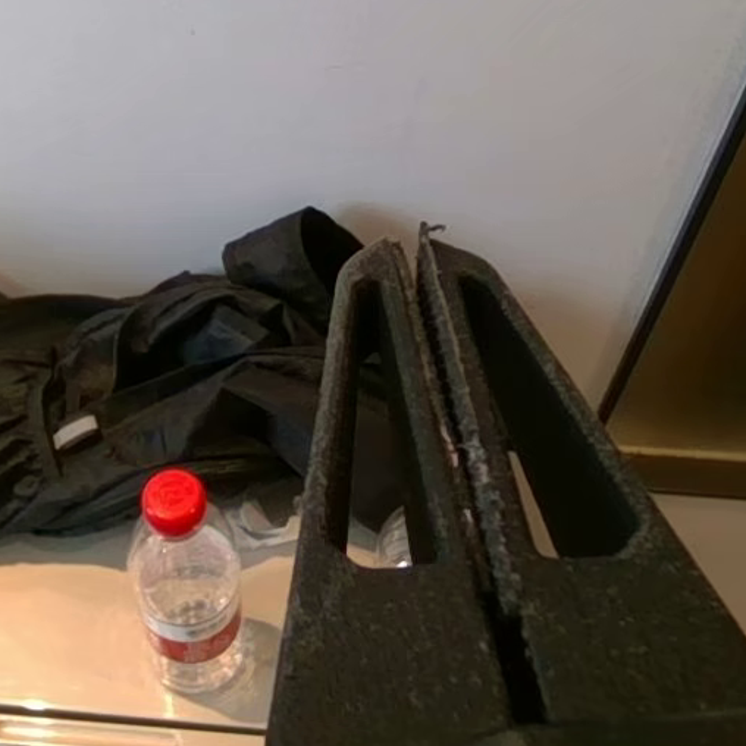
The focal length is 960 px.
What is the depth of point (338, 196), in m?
0.747
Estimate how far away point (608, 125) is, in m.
0.670
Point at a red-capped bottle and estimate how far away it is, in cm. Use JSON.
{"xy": [182, 560], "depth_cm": 52.1}
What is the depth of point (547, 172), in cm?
70.8
